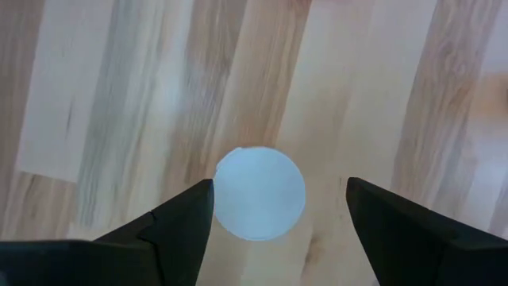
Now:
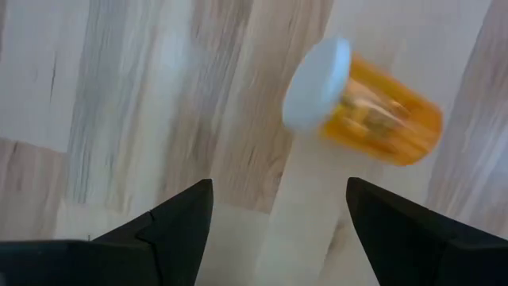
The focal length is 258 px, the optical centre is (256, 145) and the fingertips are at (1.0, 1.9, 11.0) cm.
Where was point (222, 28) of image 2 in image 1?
[209, 78]
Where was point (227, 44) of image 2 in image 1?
[212, 91]
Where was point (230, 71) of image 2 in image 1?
[216, 112]
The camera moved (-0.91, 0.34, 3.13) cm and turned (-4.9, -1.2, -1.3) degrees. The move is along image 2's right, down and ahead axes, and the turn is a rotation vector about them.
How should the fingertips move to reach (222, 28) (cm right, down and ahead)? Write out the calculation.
Same point in image 1: (209, 78)
Lens distortion: small
With the camera's turn undone = (209, 78) rotated by (4.9, 1.2, 1.3) degrees = (215, 53)
Parallax in y = 53 - 28 = 25 px
Pixels from centre = 53 - 145 = -92 px
Depth = (focal length × move down - pixels from centre × move ahead) / parallax = (258 × 0.34 - (-92) × 3.13) / 25 = (87.72 - (-287.96)) / 25 = 375.68 / 25 = 15.0 cm
Right of the camera = (x - centre x) × depth / focal length = (222 - 256) × 15.0 / 258 = -2.0 cm
Down from the camera = (y - centre y) × depth / focal length = (28 - 145) × 15.0 / 258 = -6.8 cm
Offset = (right, down, depth) - fingertips = (-2.0, -6.8, 15.0) - (1.0, 1.9, 11.0) = (-3.0, -8.7, 4.0) cm
Would closing now pinch that exact spot? no
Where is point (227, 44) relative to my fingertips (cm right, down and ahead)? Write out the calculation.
Same point in image 1: (212, 91)
Lens distortion: small
With the camera's turn undone = (212, 91) rotated by (4.9, 1.2, 1.3) degrees = (218, 67)
Parallax in y = 67 - 44 = 23 px
Pixels from centre = 67 - 145 = -78 px
Depth = (focal length × move down - pixels from centre × move ahead) / parallax = (258 × 0.34 - (-78) × 3.13) / 23 = (87.72 - (-244.14)) / 23 = 331.86 / 23 = 14.4 cm
Right of the camera = (x - centre x) × depth / focal length = (227 - 256) × 14.4 / 258 = -1.6 cm
Down from the camera = (y - centre y) × depth / focal length = (44 - 145) × 14.4 / 258 = -5.6 cm
Offset = (right, down, depth) - fingertips = (-1.6, -5.6, 14.4) - (1.0, 1.9, 11.0) = (-2.6, -7.5, 3.4) cm
Would closing now pinch that exact spot? no
